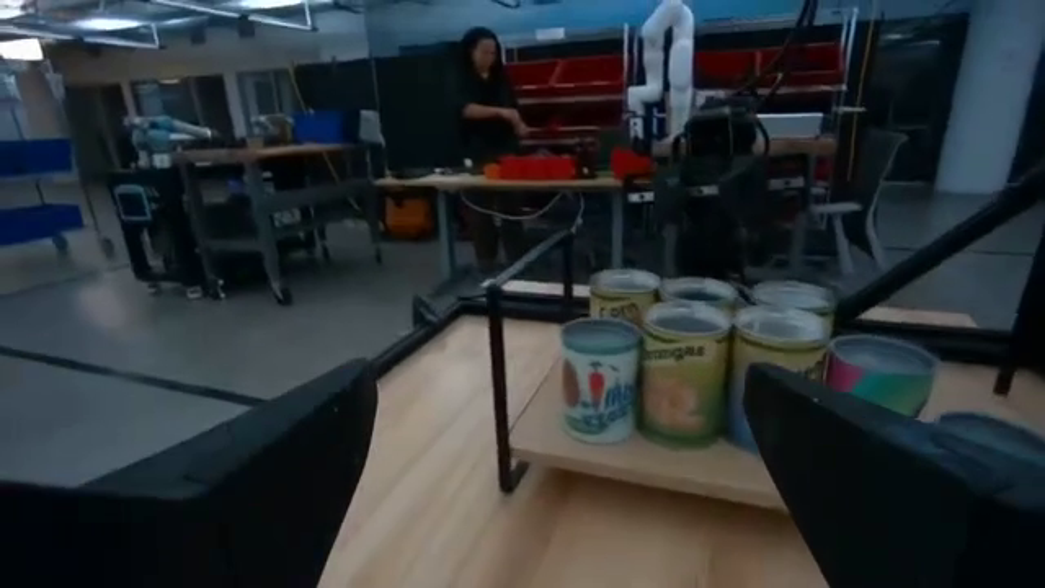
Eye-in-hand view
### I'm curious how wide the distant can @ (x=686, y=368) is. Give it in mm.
approximately 63 millimeters

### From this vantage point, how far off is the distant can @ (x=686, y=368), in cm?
approximately 39.0 centimeters

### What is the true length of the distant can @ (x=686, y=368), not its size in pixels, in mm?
approximately 111 millimeters

